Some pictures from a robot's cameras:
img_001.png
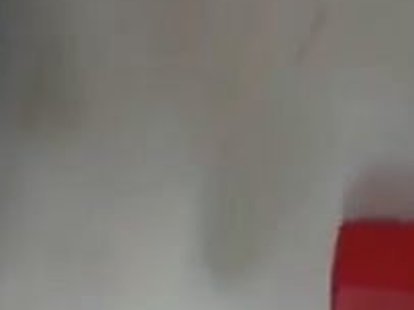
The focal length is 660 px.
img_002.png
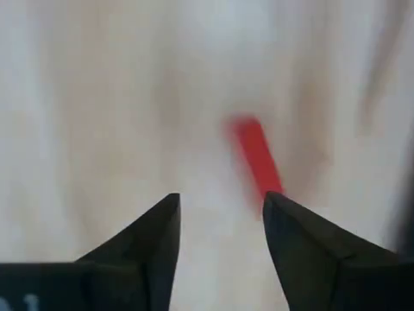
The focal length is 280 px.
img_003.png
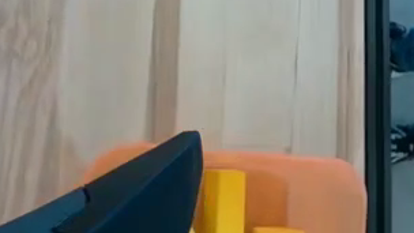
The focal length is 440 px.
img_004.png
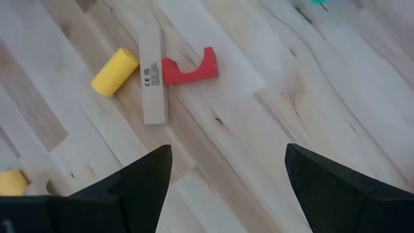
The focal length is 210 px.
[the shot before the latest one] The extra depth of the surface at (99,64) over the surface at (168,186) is 15.9 cm.
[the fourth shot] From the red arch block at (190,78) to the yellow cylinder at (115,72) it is 9.8 cm.
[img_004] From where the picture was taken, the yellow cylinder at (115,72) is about 26.3 cm away.
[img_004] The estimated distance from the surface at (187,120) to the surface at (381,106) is 22.5 cm.
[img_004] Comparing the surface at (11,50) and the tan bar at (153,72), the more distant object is the surface at (11,50).
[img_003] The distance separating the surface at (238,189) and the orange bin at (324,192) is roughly 6.6 cm.
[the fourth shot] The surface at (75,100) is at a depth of 30.4 cm.
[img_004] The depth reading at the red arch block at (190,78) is 24.5 cm.
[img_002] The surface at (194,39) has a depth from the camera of 16.6 cm.
